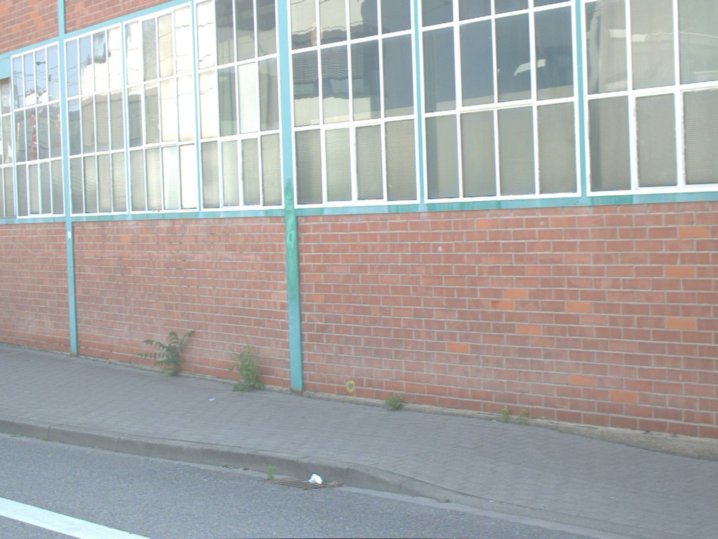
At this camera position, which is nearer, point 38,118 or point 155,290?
point 155,290

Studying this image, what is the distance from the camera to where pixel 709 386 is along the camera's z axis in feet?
31.7

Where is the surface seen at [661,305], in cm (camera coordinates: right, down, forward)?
(194, 23, 992)

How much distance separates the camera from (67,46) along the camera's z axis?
17.2 m

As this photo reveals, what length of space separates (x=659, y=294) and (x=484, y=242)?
168 cm

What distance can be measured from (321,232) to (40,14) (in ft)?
22.6

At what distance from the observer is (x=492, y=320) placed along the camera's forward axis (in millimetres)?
11164

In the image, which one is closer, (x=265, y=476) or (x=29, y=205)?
(x=265, y=476)

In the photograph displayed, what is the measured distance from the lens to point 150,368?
1569cm

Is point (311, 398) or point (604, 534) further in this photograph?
point (311, 398)

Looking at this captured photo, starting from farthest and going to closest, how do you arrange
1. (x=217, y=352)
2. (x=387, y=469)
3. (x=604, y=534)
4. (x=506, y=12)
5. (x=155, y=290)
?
(x=155, y=290) → (x=217, y=352) → (x=506, y=12) → (x=387, y=469) → (x=604, y=534)

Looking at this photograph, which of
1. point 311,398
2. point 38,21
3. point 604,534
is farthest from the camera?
point 38,21

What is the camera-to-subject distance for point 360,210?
12.3 meters

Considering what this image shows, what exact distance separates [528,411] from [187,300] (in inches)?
196

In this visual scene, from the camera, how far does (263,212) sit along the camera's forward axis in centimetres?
1347

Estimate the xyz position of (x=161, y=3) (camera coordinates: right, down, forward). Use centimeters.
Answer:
(-194, -260, 1509)

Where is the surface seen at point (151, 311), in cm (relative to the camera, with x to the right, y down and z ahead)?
(-212, 43, 1566)

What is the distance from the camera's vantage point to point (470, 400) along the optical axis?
11.4 m

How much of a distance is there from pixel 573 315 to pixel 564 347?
9.1 inches

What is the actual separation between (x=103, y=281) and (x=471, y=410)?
6.51 m

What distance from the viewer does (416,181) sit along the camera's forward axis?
1288 centimetres

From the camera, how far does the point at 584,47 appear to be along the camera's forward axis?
10212mm

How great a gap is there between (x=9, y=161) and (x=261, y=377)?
7.58 meters
